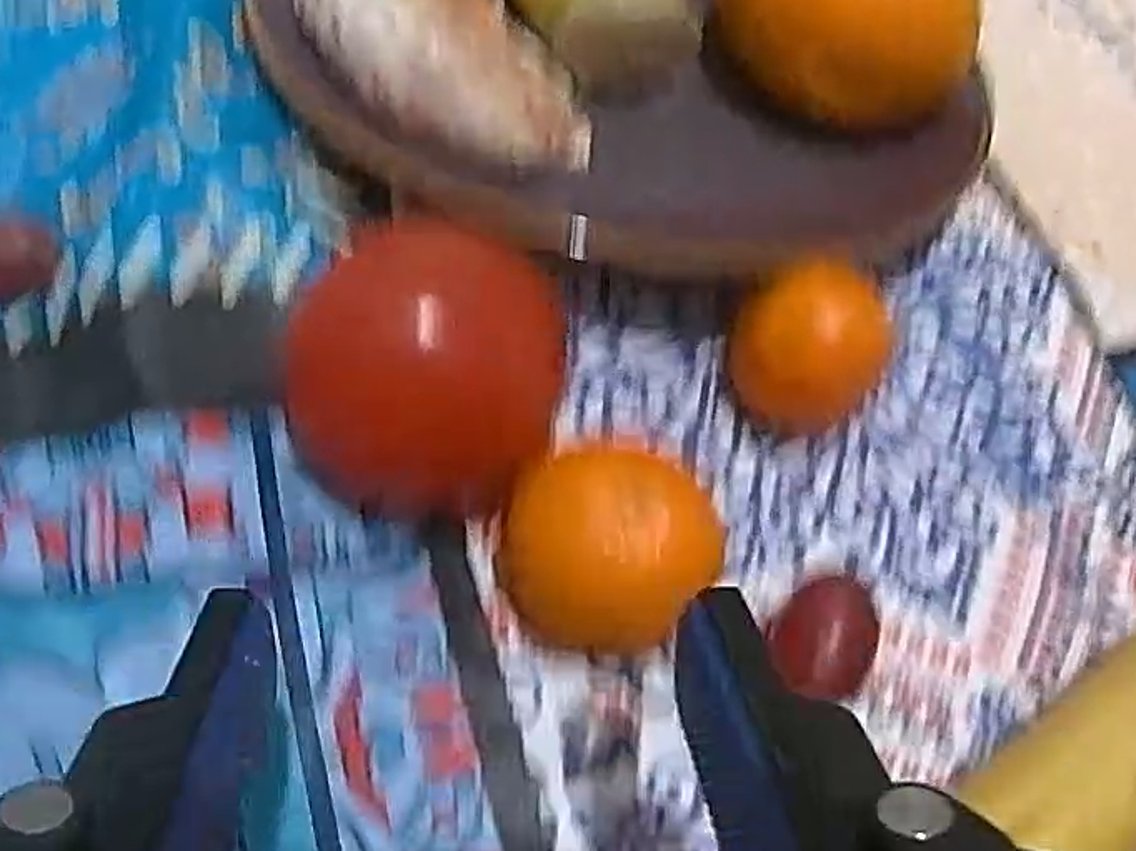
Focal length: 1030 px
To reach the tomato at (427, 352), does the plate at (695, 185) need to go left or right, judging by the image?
left

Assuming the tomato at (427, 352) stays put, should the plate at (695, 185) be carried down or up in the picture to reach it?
down

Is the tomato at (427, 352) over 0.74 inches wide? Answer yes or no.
yes

